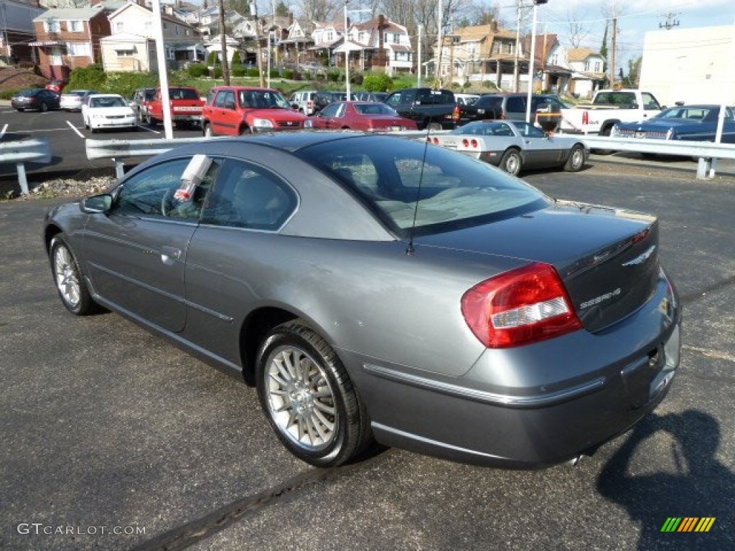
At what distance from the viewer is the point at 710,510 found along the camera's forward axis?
2574mm

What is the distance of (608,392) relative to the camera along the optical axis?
7.81ft

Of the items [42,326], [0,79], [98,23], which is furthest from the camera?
[98,23]

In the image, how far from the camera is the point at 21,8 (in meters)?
76.2

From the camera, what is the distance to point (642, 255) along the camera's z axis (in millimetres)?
2795

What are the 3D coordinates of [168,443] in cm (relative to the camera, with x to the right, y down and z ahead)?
(-102, 87, 317)

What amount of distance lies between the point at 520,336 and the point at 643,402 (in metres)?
0.74

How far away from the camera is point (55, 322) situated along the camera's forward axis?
4910mm

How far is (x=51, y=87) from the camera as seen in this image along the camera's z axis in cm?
5359

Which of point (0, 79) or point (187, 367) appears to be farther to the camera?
point (0, 79)

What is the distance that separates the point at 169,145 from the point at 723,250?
9.18 metres

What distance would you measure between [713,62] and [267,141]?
2011 inches

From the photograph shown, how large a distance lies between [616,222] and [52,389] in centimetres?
337

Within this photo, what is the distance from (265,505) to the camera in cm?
267

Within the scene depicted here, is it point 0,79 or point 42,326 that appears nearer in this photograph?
point 42,326

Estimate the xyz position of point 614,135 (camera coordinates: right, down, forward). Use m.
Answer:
(6.99, -3.98, 17.45)

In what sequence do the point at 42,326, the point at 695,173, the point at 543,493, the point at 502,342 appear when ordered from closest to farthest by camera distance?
the point at 502,342 < the point at 543,493 < the point at 42,326 < the point at 695,173

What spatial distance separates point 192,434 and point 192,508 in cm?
65

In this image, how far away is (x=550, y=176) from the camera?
46.3 feet

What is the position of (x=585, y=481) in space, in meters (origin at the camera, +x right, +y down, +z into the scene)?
(0.99, 0.94, 2.79)

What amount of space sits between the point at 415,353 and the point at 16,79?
232 feet

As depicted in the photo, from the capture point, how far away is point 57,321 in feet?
16.2

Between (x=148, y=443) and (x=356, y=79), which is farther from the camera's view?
(x=356, y=79)
